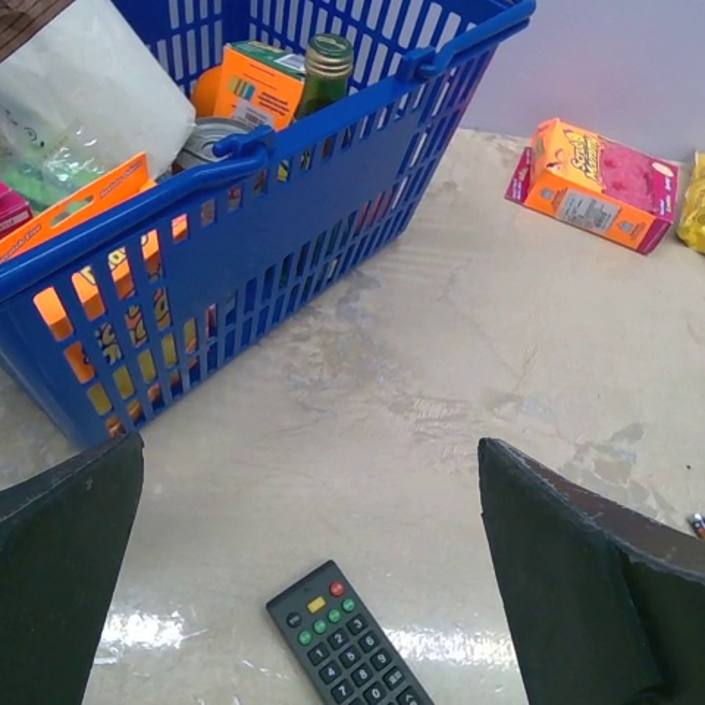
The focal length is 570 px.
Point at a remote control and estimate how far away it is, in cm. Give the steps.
Location: (348, 657)
Edge pixels: (312, 679), (382, 631)
Span in pixels = sqrt((382 - 312)^2 + (679 - 631)^2) = 85 px
Physical span ≈ 4.5 cm
Distance from the camera = focal length * physical span / span in pixels = 570 * 4.5 / 85 = 30.2 cm
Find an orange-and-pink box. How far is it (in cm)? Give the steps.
Location: (602, 187)
Edge pixels: (523, 154), (674, 215)
Span in pixels = sqrt((674 - 523)^2 + (215 - 154)^2) = 163 px
Physical span ≈ 15.9 cm
Distance from the camera = focal length * physical span / span in pixels = 570 * 15.9 / 163 = 55.6 cm
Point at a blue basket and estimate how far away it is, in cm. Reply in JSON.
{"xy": [260, 253], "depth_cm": 32.9}
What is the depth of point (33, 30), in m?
0.300
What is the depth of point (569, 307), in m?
0.499
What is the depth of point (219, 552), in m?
0.341
